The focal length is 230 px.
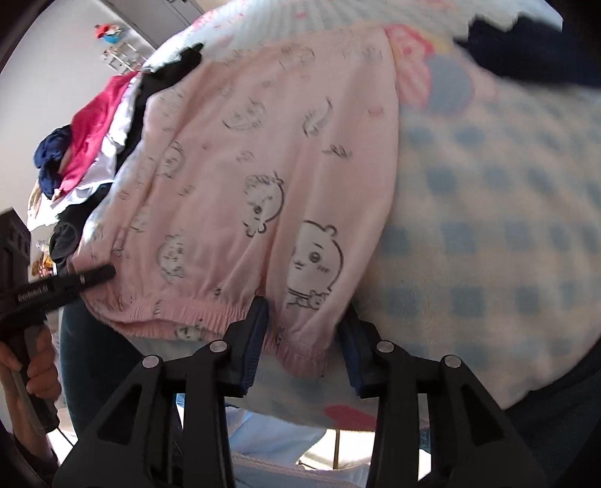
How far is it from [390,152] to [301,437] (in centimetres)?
36.9

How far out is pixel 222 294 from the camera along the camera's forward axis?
12.7 centimetres

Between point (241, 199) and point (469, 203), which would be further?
point (241, 199)

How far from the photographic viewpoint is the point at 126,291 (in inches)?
6.45

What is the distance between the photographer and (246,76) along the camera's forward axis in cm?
20.3

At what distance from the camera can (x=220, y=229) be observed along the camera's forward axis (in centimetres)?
13.9

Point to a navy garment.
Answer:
[526,53]

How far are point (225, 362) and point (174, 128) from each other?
257 millimetres

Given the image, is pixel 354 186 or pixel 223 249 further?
pixel 223 249

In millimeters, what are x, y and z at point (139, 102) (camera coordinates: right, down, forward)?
(-315, -282, 312)

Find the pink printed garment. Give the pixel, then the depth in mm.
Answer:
[263, 180], 135 mm

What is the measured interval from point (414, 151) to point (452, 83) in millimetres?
73

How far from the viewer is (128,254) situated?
0.172 metres

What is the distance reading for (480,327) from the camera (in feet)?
0.229

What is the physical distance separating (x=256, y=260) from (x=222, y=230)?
0.035 metres

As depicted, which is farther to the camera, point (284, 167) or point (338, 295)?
point (284, 167)

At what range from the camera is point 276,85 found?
0.568ft

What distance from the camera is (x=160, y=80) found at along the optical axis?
1.024 feet

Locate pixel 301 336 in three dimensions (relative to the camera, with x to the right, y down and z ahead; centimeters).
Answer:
(0.1, 4.3, 10.2)
